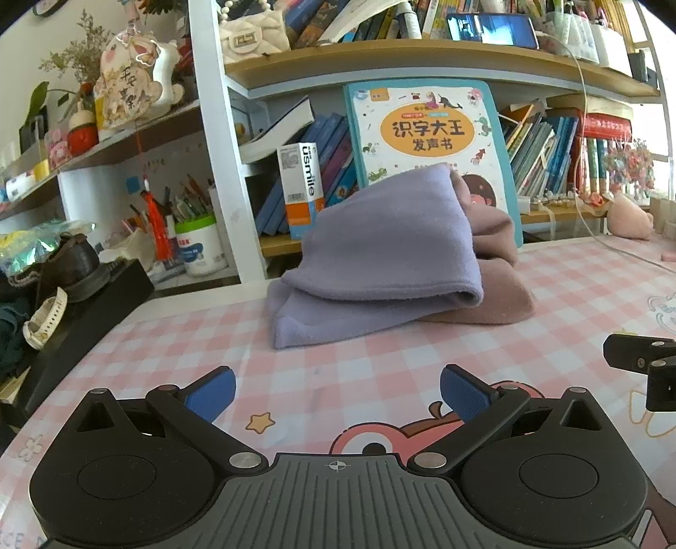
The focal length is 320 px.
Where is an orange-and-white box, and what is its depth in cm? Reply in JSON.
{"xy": [299, 158], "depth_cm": 41.7}
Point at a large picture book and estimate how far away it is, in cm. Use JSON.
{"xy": [404, 124], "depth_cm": 41.4}
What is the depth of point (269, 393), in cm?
22.5
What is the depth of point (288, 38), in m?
0.38
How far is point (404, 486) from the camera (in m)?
0.05
